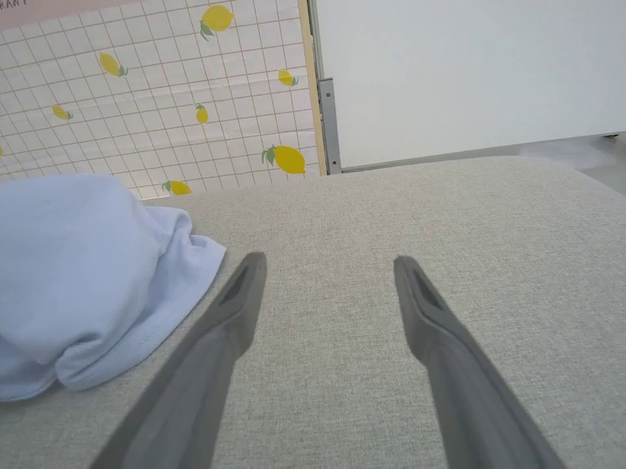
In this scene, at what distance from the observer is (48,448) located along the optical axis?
0.553 ft

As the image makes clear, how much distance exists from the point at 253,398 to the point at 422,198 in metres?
0.254

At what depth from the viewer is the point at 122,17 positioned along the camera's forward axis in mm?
722

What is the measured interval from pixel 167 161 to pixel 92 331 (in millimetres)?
818

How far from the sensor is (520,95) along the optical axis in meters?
1.027

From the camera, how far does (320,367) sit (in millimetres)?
190

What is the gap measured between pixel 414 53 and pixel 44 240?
3.413ft

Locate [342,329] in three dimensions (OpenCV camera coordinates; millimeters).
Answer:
(20, 62, 211)

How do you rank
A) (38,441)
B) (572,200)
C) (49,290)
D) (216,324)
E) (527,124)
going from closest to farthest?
(216,324)
(38,441)
(49,290)
(572,200)
(527,124)

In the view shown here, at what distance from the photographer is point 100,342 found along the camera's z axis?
200 millimetres

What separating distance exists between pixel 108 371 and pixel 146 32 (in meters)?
0.821

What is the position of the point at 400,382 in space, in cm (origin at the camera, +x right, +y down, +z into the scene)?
(4.8, 8.1, 17.4)

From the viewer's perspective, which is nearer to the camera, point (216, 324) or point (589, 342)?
point (216, 324)

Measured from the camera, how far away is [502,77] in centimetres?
99.5

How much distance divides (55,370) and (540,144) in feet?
4.631

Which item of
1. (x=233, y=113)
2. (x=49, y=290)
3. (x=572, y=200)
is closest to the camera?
(x=49, y=290)

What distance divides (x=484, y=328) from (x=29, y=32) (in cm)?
107.8

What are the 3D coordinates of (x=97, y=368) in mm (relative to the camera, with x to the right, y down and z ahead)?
(-135, 84, 201)

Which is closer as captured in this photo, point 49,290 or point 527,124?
point 49,290

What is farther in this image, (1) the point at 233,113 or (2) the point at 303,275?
(1) the point at 233,113

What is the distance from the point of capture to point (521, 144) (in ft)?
3.705

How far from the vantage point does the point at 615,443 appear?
14.8cm

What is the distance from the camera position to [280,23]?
741mm
